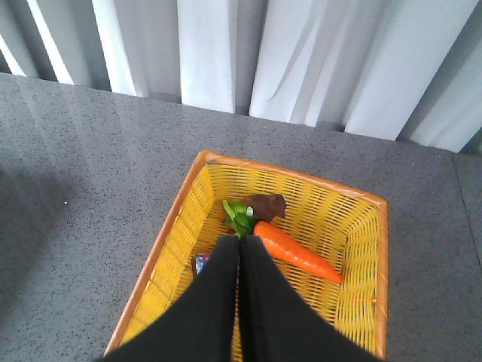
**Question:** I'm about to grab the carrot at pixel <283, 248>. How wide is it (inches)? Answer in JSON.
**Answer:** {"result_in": 1.1}

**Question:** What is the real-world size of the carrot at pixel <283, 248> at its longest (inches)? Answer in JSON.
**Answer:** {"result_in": 5.1}

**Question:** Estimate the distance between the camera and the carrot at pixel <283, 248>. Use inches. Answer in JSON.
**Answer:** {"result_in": 19.6}

